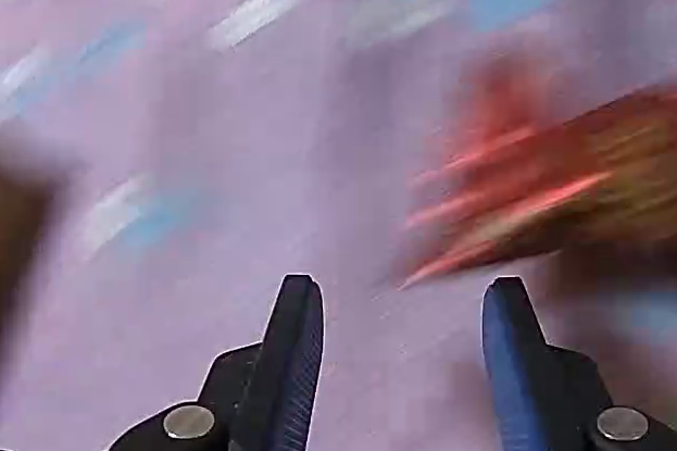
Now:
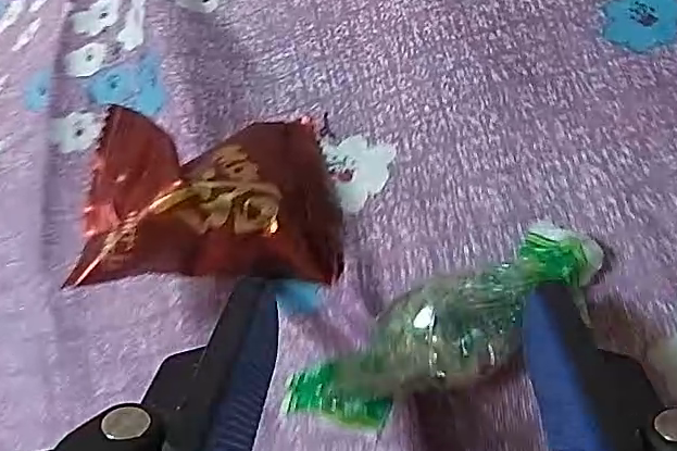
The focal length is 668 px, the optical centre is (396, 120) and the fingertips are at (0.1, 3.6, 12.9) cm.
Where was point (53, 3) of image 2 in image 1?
out of view
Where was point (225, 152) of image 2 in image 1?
[628, 107]
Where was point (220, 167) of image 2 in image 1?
[626, 124]
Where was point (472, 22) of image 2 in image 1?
out of view
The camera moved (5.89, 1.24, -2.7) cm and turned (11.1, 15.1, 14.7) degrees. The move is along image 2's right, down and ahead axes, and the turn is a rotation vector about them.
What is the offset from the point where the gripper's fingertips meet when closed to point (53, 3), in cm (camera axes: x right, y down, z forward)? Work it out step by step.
Same point in image 1: out of view, so can't triangulate
Depth by eye ~ 30.0 cm
Right of the camera ~ -17.2 cm
Down from the camera ~ -5.8 cm
Offset = (right, down, depth) - fingertips = (-17.2, -5.8, 30.0) - (0.1, 3.6, 12.9) = (-17.3, -9.4, 17.1) cm
Between the fingers? no
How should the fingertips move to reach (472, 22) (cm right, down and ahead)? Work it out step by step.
Same point in image 1: out of view, so can't triangulate
Depth by eye ~ 18.0 cm
Right of the camera = (x - centre x) * depth / focal length = (472 - 396) * 18.0 / 668 = 2.0 cm
Down from the camera = (y - centre y) * depth / focal length = (22 - 120) * 18.0 / 668 = -2.6 cm
Offset = (right, down, depth) - fingertips = (2.0, -2.6, 18.0) - (0.1, 3.6, 12.9) = (1.9, -6.2, 5.1) cm
Between the fingers? no
